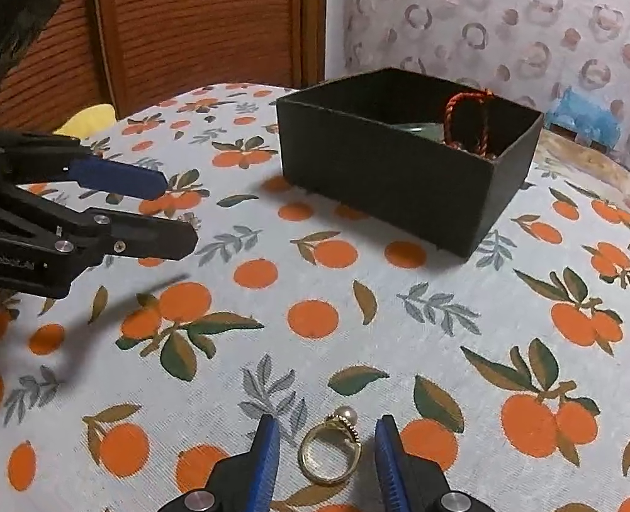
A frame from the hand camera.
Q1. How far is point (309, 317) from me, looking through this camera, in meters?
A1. In camera coordinates, point (309, 317) has a depth of 0.162 meters.

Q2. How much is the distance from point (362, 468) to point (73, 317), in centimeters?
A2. A straight line from point (362, 468) to point (73, 317) would be 15.4 centimeters long.

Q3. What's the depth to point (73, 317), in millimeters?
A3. In camera coordinates, point (73, 317) has a depth of 167 millimeters.

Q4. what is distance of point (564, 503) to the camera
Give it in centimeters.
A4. Relative to the camera, point (564, 503) sits at a depth of 9.3 centimeters.

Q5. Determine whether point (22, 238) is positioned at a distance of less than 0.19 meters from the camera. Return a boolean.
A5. true

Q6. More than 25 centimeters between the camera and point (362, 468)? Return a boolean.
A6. false

